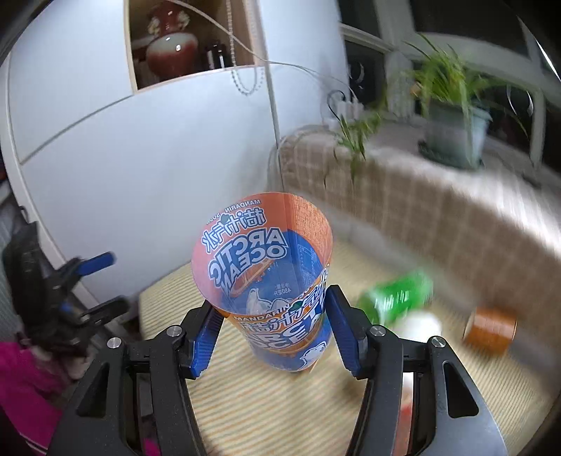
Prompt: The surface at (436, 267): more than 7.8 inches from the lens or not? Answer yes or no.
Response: Yes.

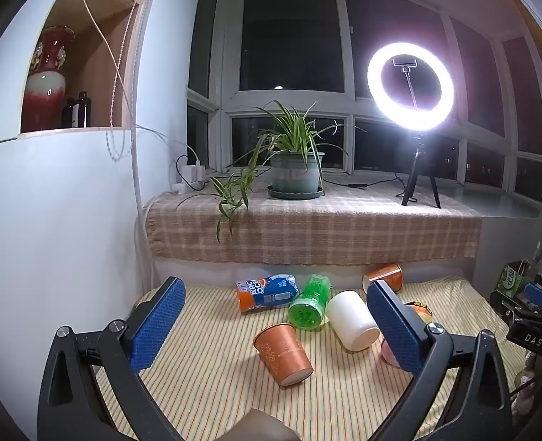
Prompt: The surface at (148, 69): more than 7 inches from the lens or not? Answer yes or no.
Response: Yes.

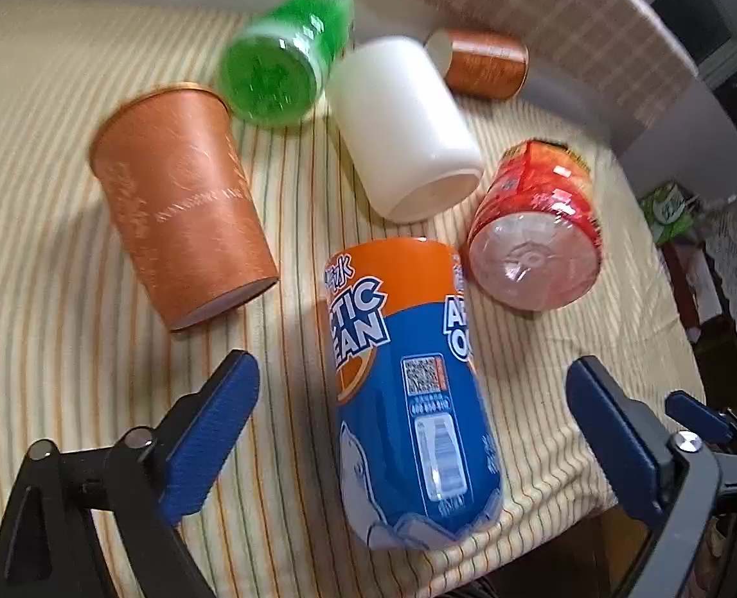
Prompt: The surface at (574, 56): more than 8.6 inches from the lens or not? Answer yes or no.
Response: Yes.

